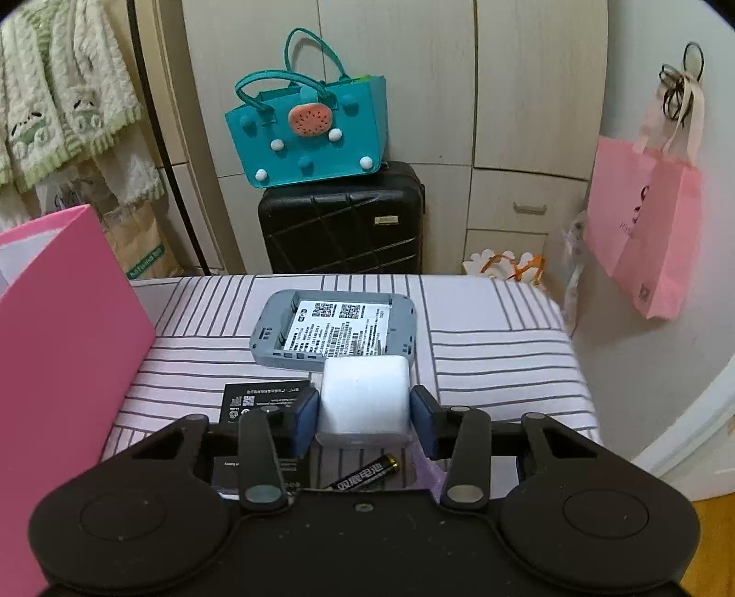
closer to viewer pixel (x=81, y=357) vs pixel (x=562, y=306): pixel (x=81, y=357)
distant one of pixel (x=494, y=374), pixel (x=561, y=219): pixel (x=561, y=219)
estimated depth of pixel (x=124, y=365) (meters): 0.18
